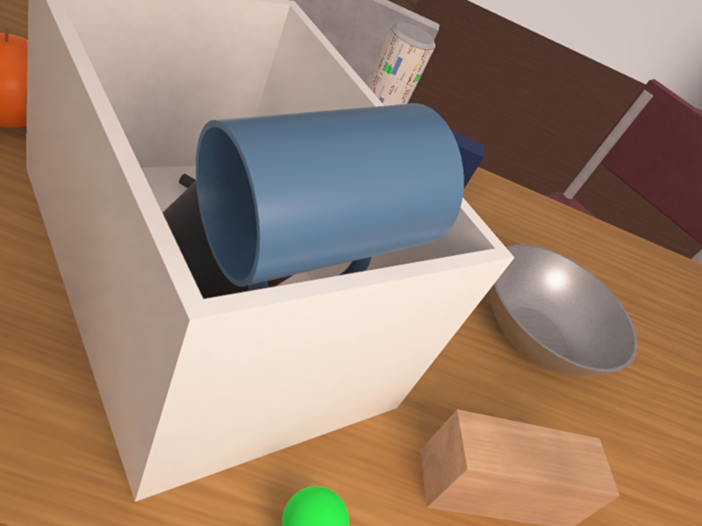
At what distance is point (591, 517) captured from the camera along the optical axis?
18.01 inches

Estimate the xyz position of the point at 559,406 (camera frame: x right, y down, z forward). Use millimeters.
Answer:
(185, 127, 530)

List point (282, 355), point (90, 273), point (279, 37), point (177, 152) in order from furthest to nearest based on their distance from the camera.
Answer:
1. point (177, 152)
2. point (279, 37)
3. point (90, 273)
4. point (282, 355)

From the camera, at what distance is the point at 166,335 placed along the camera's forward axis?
0.262 meters

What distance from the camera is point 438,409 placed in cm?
47.6

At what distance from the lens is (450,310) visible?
0.366m

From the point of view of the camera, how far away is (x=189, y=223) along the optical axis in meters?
0.334

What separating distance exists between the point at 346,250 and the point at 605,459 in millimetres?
273

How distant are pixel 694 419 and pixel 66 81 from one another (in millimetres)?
615

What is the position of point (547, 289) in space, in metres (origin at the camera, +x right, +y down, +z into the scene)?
(0.203, 0.028, 0.618)

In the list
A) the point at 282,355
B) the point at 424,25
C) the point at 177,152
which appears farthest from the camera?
the point at 424,25

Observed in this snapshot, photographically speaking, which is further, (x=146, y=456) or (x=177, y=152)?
(x=177, y=152)

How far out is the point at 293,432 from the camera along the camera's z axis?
1.278ft

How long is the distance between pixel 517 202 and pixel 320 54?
0.387m

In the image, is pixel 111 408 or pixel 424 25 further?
pixel 424 25

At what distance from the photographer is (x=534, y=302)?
615 mm

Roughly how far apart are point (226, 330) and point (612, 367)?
15.90 inches

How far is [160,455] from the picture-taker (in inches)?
12.41

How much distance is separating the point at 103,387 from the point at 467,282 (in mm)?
232

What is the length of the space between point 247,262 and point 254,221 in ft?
0.092

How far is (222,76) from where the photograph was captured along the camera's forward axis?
0.512 metres

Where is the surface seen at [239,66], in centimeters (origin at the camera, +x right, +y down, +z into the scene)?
(-9.5, -16.9, 51.3)
